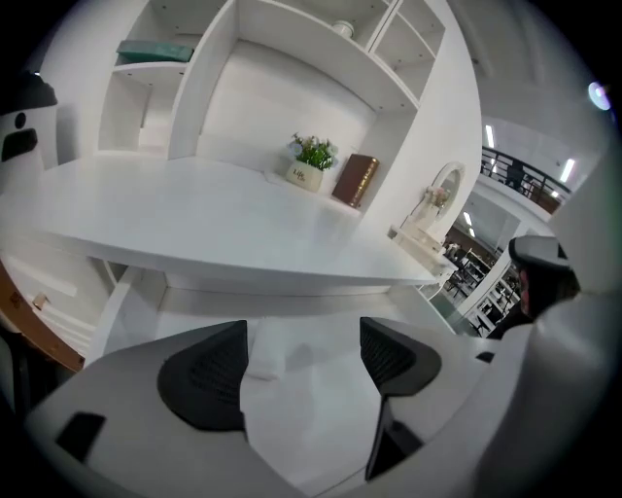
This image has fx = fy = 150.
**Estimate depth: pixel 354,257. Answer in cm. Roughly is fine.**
Around 22 cm

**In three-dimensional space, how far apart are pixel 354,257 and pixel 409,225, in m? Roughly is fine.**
Around 1.13 m

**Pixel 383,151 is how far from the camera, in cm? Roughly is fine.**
Around 50 cm

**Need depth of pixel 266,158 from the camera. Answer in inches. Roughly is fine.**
Around 21 in

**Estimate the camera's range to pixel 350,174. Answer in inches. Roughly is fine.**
Around 24 in

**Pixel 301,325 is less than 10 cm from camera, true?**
No

